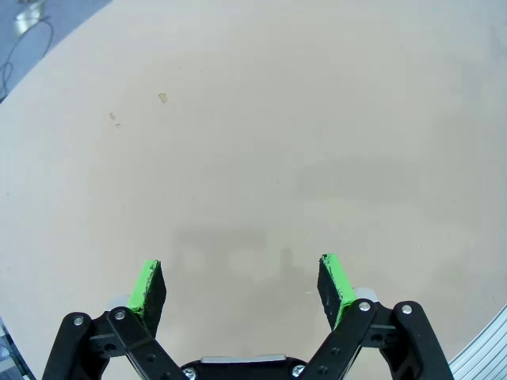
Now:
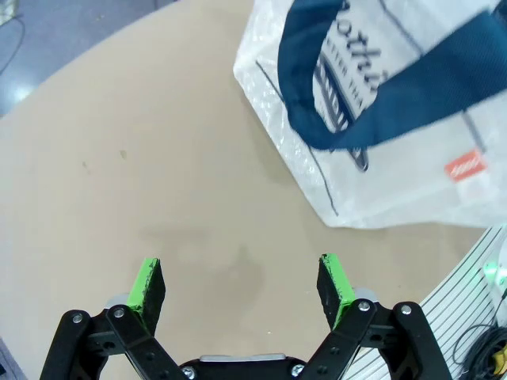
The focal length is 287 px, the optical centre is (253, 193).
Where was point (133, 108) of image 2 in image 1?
[174, 43]
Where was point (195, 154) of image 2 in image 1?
[259, 88]
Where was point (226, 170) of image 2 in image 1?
[303, 106]
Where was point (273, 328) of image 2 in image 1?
hidden
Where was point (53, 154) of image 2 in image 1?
[73, 108]
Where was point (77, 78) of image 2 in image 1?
[104, 23]
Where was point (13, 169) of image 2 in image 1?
[26, 133]
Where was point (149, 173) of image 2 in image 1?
[198, 116]
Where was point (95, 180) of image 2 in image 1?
[125, 132]
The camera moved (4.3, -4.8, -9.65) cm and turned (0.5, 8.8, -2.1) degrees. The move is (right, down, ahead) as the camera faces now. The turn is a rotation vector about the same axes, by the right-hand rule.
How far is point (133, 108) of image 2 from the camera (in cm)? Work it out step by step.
Match in image 1: (174, 43)
Lens distortion: too large to triangulate
Estimated depth ≈ 35.3 cm
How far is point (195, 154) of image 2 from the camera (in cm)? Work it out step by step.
Match in image 1: (259, 88)
Lens distortion: too large to triangulate
Estimated depth ≈ 35.5 cm
